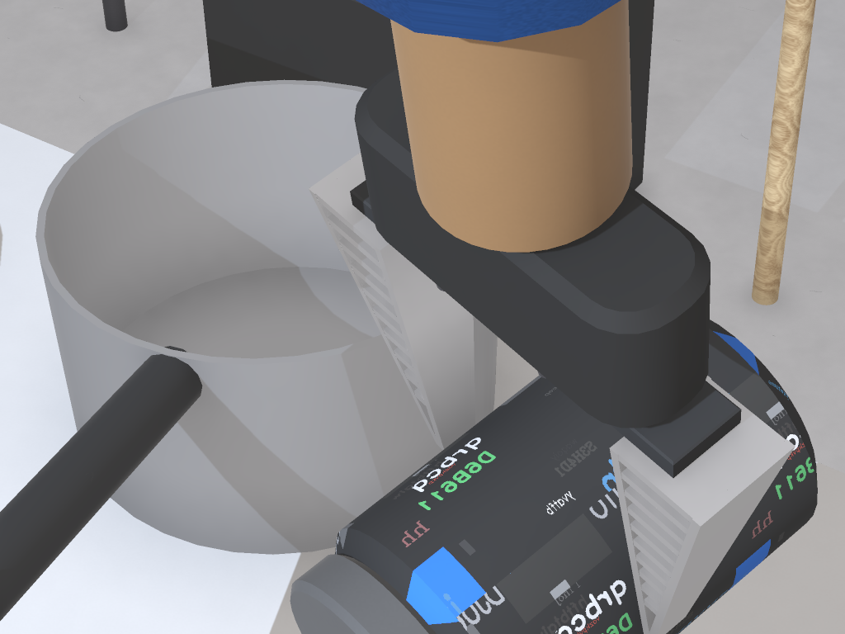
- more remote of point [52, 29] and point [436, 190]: Point [52, 29]
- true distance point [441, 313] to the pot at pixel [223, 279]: 352 millimeters
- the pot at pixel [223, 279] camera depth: 842 millimeters
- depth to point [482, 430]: 524 millimeters
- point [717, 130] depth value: 2357 millimeters
